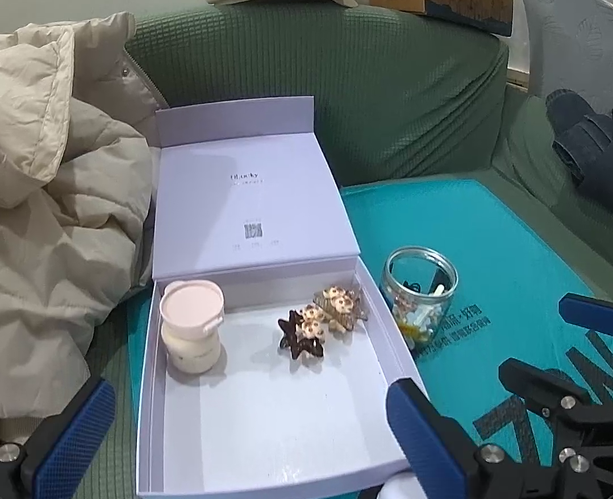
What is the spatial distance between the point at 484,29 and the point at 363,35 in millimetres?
306

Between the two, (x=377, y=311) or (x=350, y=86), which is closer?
(x=377, y=311)

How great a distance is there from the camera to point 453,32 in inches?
21.25

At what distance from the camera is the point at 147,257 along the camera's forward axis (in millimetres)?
376

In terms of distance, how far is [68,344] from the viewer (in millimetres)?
259

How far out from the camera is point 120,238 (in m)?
0.323

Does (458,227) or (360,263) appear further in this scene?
(458,227)

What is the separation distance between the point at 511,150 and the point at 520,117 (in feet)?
0.295

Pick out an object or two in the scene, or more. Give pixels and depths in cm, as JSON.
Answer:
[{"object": "open lilac box", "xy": [263, 497], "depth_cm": 19.6}, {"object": "green sofa", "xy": [377, 101], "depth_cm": 56.8}, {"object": "pink-capped jar", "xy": [192, 326], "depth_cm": 27.1}]

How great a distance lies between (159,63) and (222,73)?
0.091 metres

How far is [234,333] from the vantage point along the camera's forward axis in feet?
1.155

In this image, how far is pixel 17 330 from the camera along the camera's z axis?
0.218 meters

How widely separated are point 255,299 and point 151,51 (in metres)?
0.356

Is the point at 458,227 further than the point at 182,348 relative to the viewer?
Yes

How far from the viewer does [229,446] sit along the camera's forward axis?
10.07 inches

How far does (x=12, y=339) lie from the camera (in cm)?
21.2

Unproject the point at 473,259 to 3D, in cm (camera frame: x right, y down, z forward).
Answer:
(24.2, 0.9, 46.5)

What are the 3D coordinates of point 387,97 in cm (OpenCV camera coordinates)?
(15.0, -26.9, 56.9)
